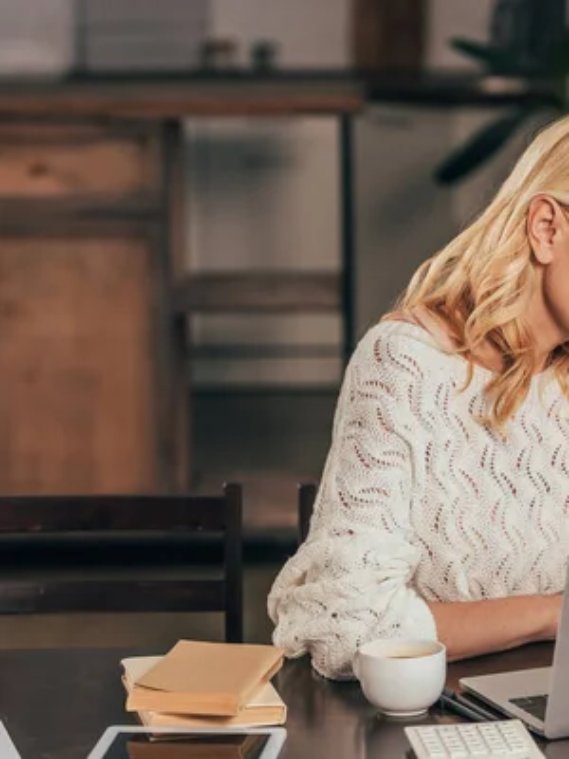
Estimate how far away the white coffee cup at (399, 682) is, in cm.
297.7
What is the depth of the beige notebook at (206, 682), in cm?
297.1
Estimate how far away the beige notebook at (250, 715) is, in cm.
295.5
